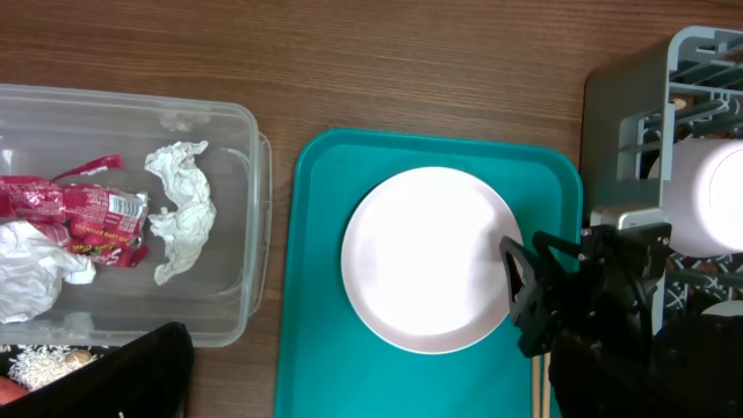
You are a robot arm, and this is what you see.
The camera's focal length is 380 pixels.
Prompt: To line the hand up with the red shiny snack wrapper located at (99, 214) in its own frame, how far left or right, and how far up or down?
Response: 25.6 cm to the left, 8.6 cm down

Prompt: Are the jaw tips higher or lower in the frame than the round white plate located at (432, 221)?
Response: Lower

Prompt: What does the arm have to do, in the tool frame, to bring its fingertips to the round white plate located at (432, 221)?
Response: 6.3 cm to the right, 11.2 cm down, 27.9 cm forward

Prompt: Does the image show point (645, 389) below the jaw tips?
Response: Yes

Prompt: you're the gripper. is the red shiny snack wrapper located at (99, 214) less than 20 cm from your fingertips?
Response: No

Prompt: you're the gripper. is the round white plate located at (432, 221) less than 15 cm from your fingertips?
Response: No

